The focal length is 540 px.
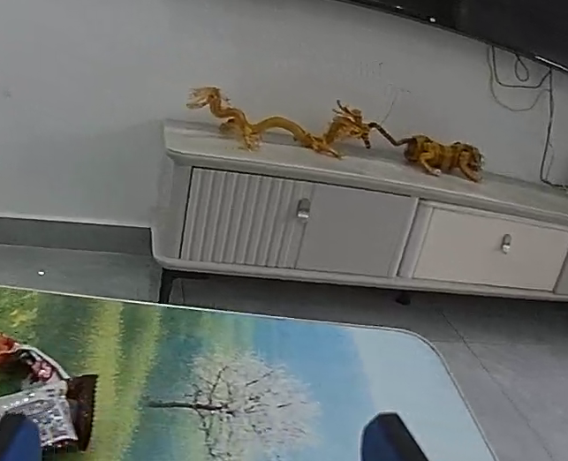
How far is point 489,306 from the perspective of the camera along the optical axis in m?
1.75

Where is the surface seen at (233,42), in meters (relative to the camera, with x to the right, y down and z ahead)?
(-0.123, -0.503, 1.388)

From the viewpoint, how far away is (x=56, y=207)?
146.3cm

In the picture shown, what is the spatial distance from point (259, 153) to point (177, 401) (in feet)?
3.20

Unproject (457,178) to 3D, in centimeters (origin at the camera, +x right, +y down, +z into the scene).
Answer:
(49.9, -15.2, 150.2)

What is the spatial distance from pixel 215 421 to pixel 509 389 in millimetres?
1194

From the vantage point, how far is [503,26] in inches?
58.16

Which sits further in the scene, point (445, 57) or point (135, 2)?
point (445, 57)

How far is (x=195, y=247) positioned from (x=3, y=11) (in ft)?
2.69

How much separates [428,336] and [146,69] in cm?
106.1

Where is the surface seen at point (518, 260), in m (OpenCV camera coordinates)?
(0.715, 0.079, 1.535)

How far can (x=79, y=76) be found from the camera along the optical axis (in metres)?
1.33

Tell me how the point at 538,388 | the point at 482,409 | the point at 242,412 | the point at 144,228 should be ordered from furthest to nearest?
the point at 144,228 > the point at 538,388 > the point at 482,409 > the point at 242,412

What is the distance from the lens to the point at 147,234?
1.54 m

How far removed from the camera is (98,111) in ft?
4.53

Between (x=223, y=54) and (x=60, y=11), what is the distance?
1.467 feet

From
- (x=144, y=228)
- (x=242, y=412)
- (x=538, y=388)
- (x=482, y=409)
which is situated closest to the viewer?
(x=242, y=412)

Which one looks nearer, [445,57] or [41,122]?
[41,122]

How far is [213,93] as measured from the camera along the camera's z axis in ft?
4.18

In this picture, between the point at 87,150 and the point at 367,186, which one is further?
the point at 87,150

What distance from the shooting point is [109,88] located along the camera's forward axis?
136.3cm

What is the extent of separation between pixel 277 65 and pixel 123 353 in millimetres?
1188

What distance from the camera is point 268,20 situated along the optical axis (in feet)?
4.54
